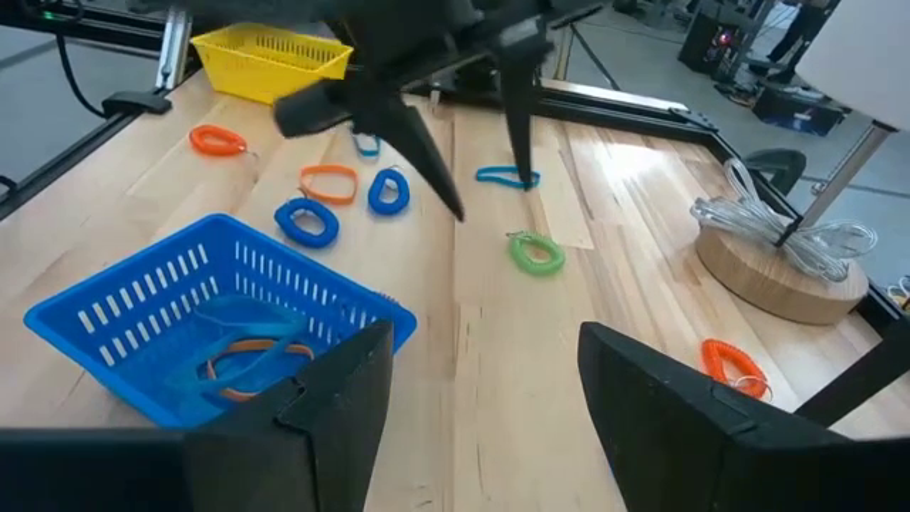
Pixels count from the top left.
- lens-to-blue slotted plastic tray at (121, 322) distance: 25 centimeters
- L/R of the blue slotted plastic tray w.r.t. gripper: left
